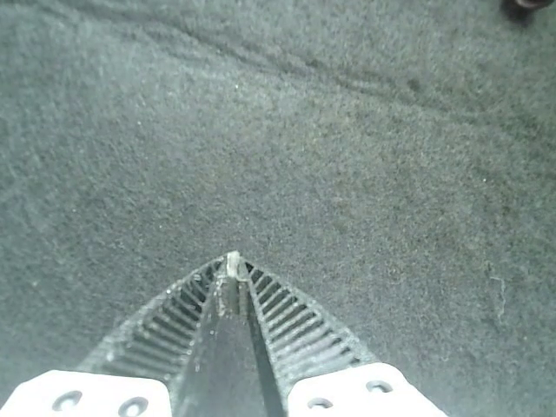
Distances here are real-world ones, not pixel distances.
Point x=381, y=184 is how far from point x=524, y=307? Round it. 8 centimeters.
distance from camera to point x=381, y=184? Round it. 16 centimeters.
Q: distance between point x=434, y=237 and point x=400, y=351? Round it. 5 centimeters.
Say whether point x=361, y=250 is located less than 24 centimeters from the camera that shot this. Yes.
Could you estimate how far point x=494, y=360 is from the camera? Round it. 16 centimeters.
Report the depth value at point x=434, y=237. Round it. 16 centimeters.
